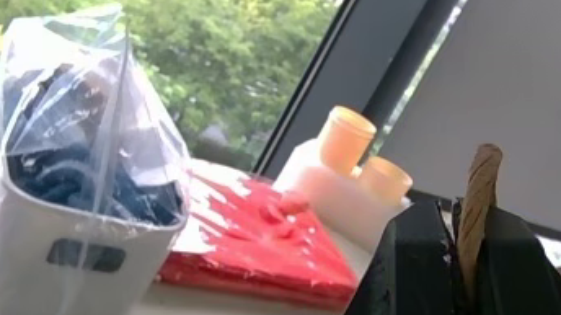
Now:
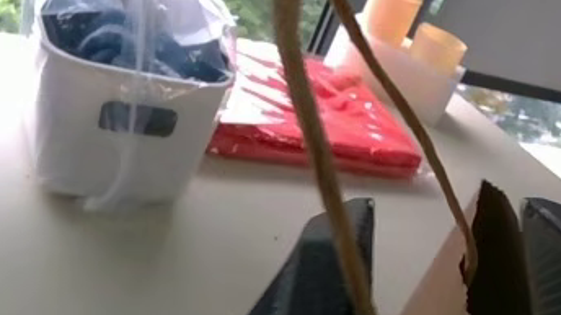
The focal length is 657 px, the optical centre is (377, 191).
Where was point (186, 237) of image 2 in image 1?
out of view
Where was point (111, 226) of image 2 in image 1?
out of view
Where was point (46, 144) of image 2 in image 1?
out of view
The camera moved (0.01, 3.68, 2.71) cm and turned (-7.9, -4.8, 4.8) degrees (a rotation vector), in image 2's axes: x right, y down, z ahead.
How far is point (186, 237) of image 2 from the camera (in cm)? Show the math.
Match in image 1: out of view, so can't triangulate
Depth by eye ≈ 40.2 cm
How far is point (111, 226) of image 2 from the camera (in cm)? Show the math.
Match in image 1: out of view, so can't triangulate
Depth by eye ≈ 38.4 cm
